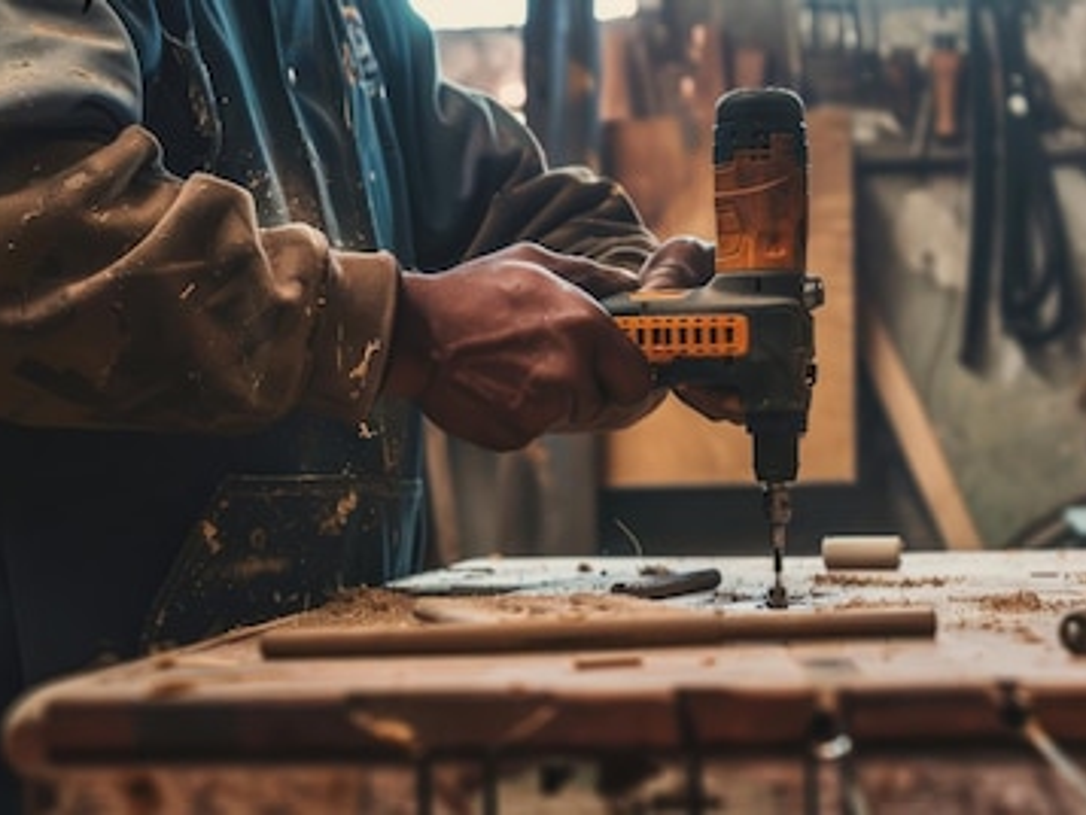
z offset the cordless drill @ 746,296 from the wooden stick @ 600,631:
0.3 m.
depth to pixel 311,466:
1.5 m.
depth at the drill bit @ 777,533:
1.5 m.
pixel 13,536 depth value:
1.4 m.
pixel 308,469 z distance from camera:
1.5 m.
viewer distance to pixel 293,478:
1.5 m.
